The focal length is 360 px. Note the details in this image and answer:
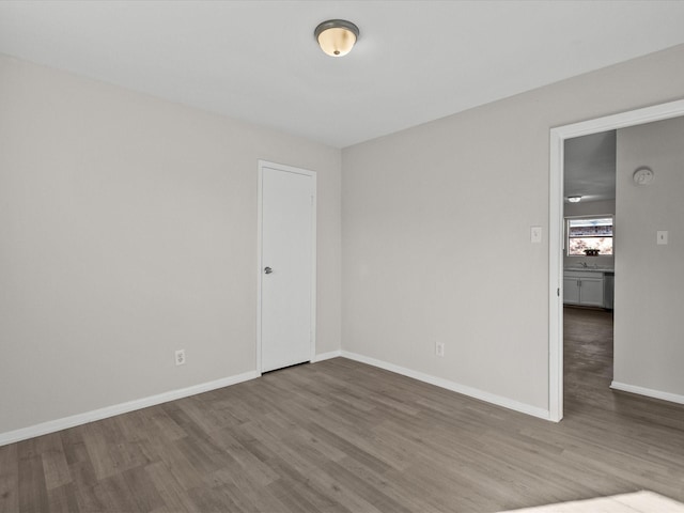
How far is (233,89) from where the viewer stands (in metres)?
2.87

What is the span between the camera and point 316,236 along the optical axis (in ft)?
14.0

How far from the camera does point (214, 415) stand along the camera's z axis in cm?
280

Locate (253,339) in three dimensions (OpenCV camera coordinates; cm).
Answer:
(-89, 84, 366)

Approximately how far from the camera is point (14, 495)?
1.88 meters

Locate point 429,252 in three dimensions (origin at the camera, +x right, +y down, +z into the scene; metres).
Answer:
(0.86, -0.04, 3.58)

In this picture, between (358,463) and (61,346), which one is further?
(61,346)

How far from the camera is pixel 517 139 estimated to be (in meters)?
2.94

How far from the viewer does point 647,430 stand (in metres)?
2.55

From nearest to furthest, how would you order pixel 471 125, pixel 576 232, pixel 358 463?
pixel 358 463 → pixel 471 125 → pixel 576 232

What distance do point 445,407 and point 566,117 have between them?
2.43m

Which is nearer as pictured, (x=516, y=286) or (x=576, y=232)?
(x=516, y=286)

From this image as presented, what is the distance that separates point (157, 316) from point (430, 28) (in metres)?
2.89

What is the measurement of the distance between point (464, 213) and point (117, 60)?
2.93 m

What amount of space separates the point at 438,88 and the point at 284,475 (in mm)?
2886

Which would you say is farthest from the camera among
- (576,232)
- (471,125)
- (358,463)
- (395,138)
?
(576,232)

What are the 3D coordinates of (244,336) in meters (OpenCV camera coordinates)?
(-0.97, 0.79, 3.59)

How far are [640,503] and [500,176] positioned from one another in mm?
2281

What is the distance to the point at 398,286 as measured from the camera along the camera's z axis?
153 inches

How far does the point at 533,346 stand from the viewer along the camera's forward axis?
2.85 m

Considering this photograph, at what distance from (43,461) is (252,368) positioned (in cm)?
172

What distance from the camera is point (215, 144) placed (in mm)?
3363
